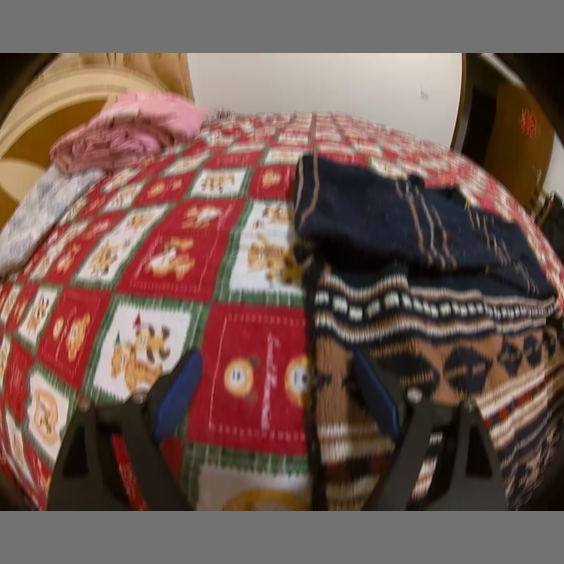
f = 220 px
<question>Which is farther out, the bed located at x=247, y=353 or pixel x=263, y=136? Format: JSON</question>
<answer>{"estimate": "pixel x=263, y=136"}</answer>
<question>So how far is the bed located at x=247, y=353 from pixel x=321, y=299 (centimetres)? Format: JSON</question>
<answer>{"estimate_cm": 5.6}</answer>
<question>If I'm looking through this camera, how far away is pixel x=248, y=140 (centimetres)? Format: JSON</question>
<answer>{"estimate_cm": 43.9}</answer>
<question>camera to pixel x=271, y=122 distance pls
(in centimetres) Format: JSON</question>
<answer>{"estimate_cm": 62.3}</answer>
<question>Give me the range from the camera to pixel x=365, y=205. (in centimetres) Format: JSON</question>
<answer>{"estimate_cm": 18.5}</answer>
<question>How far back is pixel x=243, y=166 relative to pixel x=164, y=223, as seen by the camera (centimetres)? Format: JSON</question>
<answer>{"estimate_cm": 8.3}</answer>
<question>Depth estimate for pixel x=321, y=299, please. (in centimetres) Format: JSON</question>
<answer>{"estimate_cm": 13.1}</answer>
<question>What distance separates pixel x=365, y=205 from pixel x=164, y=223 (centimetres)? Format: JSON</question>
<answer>{"estimate_cm": 22.0}</answer>
